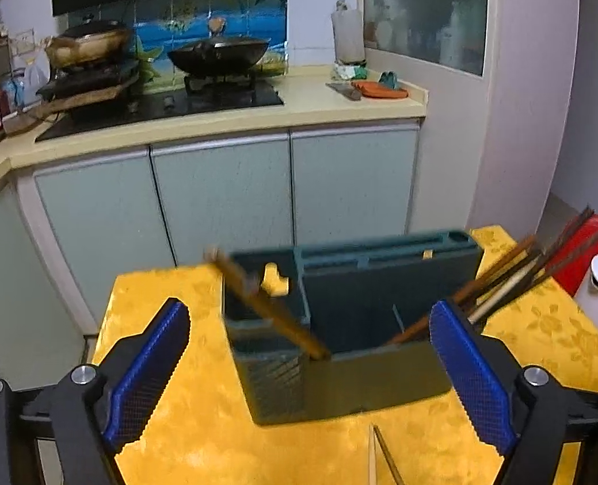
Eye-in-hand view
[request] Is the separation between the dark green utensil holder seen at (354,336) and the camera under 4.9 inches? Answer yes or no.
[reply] No.
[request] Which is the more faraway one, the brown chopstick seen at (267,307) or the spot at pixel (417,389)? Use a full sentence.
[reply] Of the pair the brown chopstick seen at (267,307) and the spot at pixel (417,389), the one farther out is the spot at pixel (417,389).
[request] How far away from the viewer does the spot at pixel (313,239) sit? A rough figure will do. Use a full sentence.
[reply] The camera is separated from the spot at pixel (313,239) by 43 inches.
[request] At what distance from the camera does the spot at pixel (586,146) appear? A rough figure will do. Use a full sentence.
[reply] The spot at pixel (586,146) has a depth from the camera of 62 inches.
